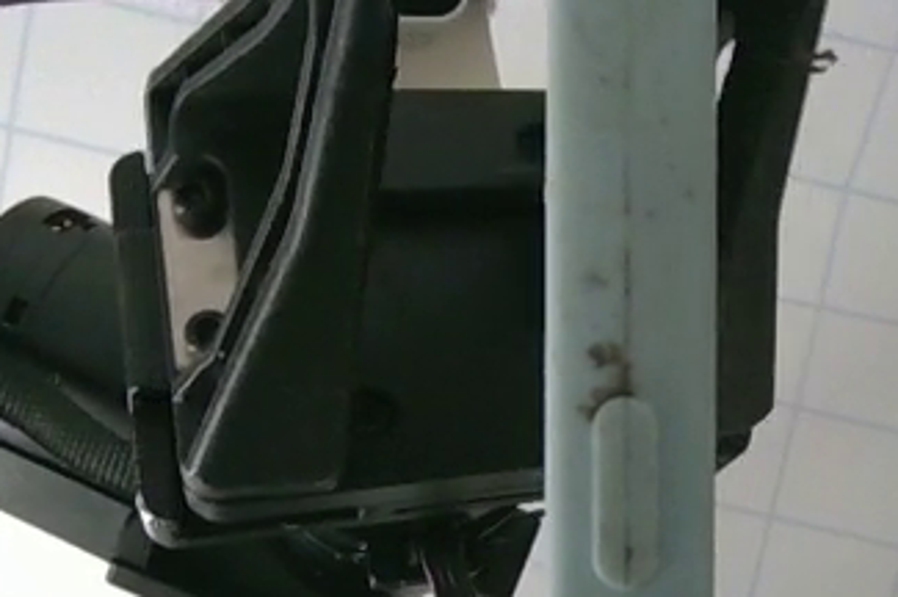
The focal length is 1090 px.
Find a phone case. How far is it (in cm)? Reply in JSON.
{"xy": [625, 169], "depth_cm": 7.4}
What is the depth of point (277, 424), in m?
0.136
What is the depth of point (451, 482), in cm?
15.9
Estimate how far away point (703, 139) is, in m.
0.076
